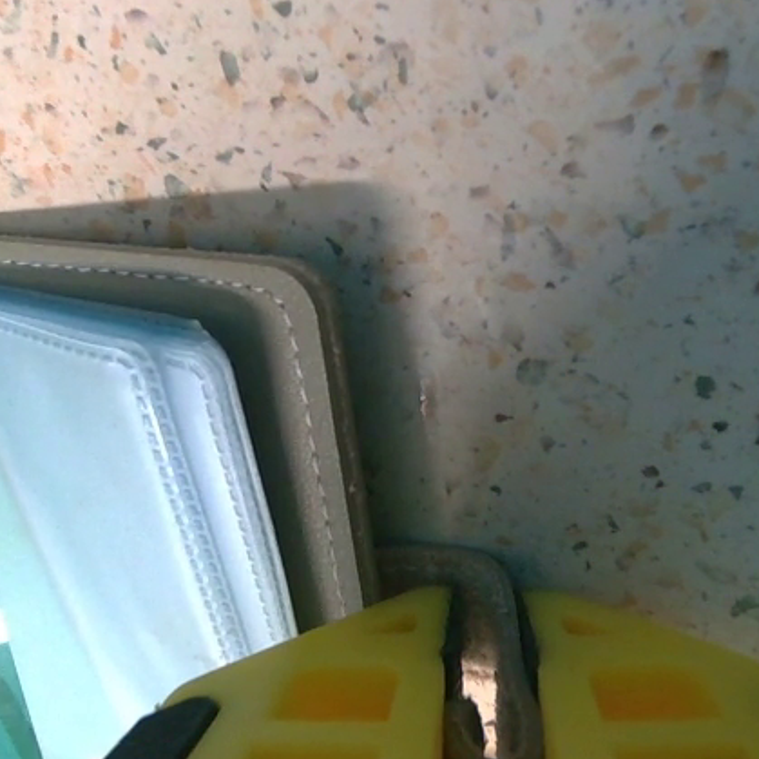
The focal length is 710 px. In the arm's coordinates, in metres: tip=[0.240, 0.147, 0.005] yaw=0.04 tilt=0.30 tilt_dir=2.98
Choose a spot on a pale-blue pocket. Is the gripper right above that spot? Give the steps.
Pale-blue pocket: pixel (100, 517)
Going straight down, the gripper lands at: (491, 622)
Error right in the image: about -0.050 m
Error up in the image: about 0.014 m
Image right, in the arm's axes = (cos(yaw), sin(yaw)) = (cos(0.04), sin(0.04)) = (0.999, 0.040)
Image up, in the arm's axes = (-sin(yaw), cos(yaw)) = (-0.040, 0.999)
Move = error right * image right + error up * image up = -0.050 * (0.999, 0.040) + 0.014 * (-0.040, 0.999) = (-0.051, 0.012) m
New position = tip + move = (0.240, 0.147) + (-0.051, 0.012) = (0.189, 0.159) m
Length of the move = sqrt((-0.051)^2 + 0.012^2) = 0.052 m
Lined up (within 0.02 m)? 0.052 >= 0.02, so no
